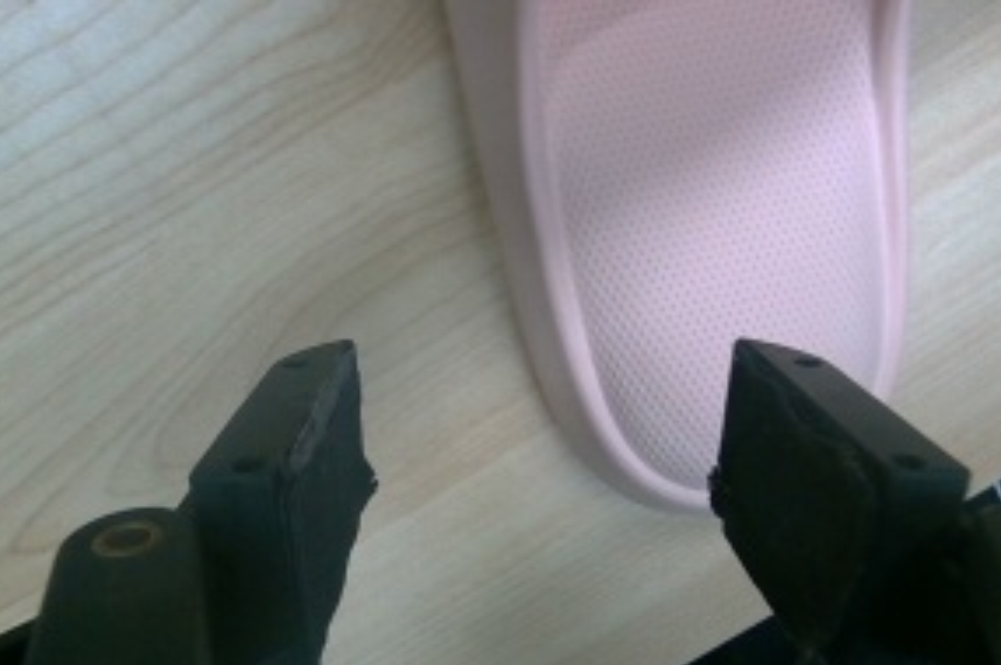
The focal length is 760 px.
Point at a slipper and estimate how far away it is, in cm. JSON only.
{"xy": [691, 120], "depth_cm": 18.6}
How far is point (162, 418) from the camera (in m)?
0.193
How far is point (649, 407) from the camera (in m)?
0.201
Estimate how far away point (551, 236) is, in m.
0.189
